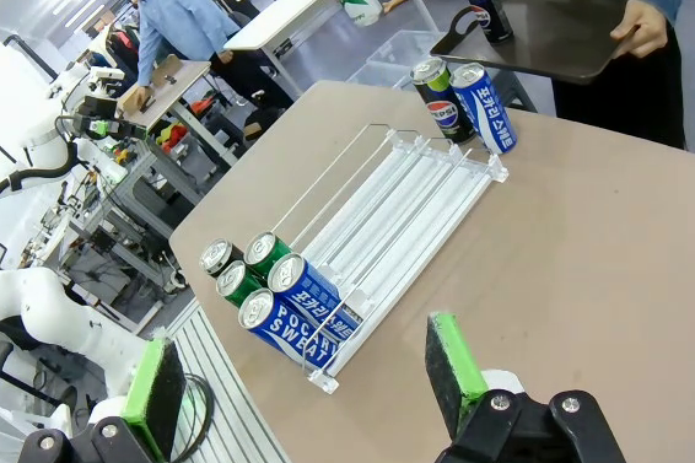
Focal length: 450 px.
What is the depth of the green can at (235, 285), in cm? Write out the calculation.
Physical size ~ 4.8 cm
Endpoints: (223, 297), (250, 272)
Size in pixels = sqrt((250 - 223)**2 + (297 - 272)**2) = 37 px
Distance = focal length * physical size / size in pixels = 450 * 4.8 / 37 = 58.4 cm
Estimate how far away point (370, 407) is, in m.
0.49
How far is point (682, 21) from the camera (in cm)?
165.1
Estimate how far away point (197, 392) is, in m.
0.89
